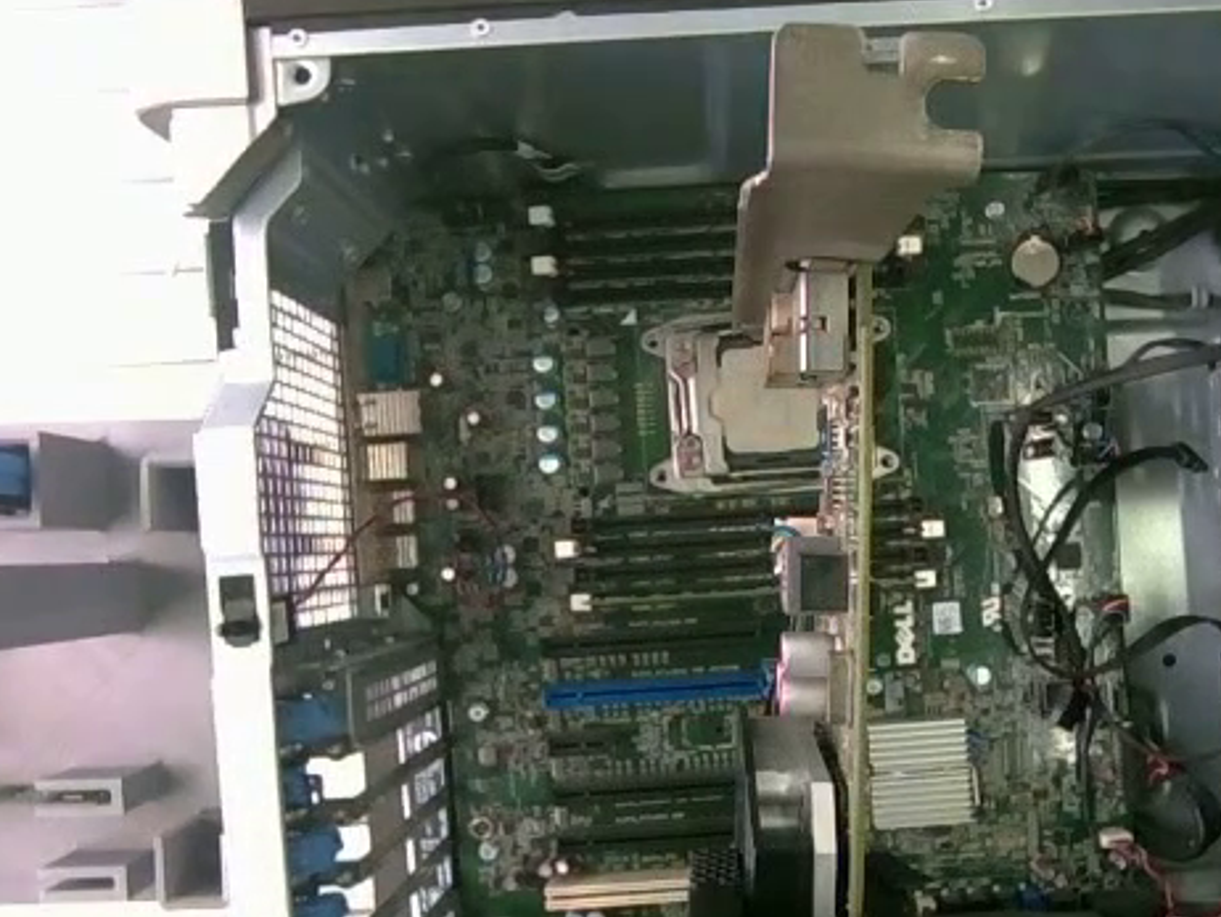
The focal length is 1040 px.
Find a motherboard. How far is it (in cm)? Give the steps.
Position in the image: (590, 474)
Edge pixels: (398, 584), (1011, 563)
Span in pixels = sqrt((1011 - 398)**2 + (584 - 563)**2) = 613 px
Real span ~ 25.3 cm
Depth = focal length * real span / span in pixels = 1040 * 25.3 / 613 = 42.9 cm
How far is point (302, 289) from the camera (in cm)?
34.9
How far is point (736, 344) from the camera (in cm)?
42.4
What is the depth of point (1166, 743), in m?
0.452
